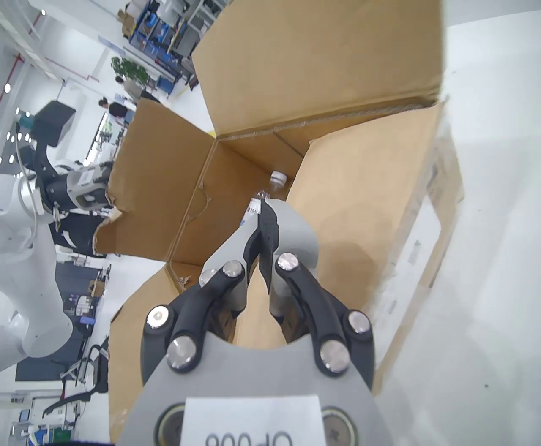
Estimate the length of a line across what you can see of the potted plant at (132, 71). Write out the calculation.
Actual size ≈ 115.8 cm
Endpoints: (111, 62), (152, 80)
Size in the image = √((152 - 111)² + (80 - 62)²) = 45 px
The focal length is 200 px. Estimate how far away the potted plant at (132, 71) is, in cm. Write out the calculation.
Distance = focal length × actual size / size in the image = 200 × 115.8 / 45 = 514.7 cm
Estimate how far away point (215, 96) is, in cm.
27.2
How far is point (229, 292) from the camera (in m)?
0.08
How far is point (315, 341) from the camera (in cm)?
6.0
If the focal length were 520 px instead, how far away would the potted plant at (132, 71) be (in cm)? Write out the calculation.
Distance = focal length × actual size / size in the image = 520 × 115.8 / 45 = 1338.1 cm
